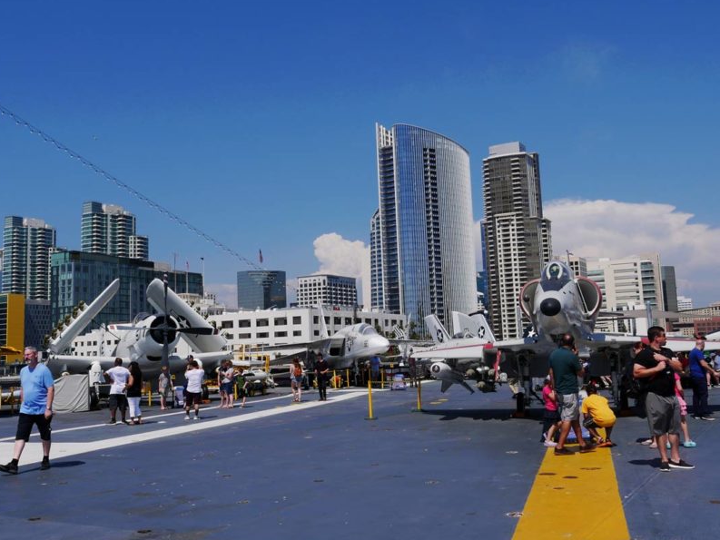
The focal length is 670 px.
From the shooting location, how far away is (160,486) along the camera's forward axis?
31.6ft

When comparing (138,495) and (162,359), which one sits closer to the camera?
(138,495)

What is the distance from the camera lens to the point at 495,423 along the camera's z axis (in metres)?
17.1

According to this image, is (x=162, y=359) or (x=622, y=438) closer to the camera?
(x=622, y=438)

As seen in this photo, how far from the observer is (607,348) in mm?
17873

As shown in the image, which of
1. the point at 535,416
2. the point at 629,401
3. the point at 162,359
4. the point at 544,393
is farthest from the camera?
the point at 162,359

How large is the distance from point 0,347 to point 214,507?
18874 millimetres

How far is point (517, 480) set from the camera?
9.32 m

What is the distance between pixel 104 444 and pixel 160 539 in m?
9.29

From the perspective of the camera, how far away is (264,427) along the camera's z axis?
59.1 ft

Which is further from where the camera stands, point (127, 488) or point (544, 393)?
point (544, 393)

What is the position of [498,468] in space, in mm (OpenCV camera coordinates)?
(2091, 3000, 10287)

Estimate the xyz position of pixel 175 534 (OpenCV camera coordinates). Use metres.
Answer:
(-1.89, 2.70, 6.86)

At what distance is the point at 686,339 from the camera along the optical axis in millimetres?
19318

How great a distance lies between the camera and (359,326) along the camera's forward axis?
43.4 meters

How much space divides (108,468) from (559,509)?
761 centimetres

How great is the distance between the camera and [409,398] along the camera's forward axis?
1137 inches

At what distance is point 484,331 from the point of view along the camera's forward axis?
112 ft

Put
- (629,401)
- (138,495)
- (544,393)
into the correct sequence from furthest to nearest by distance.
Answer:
(629,401) > (544,393) > (138,495)

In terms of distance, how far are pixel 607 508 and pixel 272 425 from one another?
1220cm

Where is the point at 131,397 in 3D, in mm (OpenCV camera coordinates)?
(-6640, 3715, 19258)

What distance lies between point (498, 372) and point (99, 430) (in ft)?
36.5

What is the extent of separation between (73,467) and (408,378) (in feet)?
146
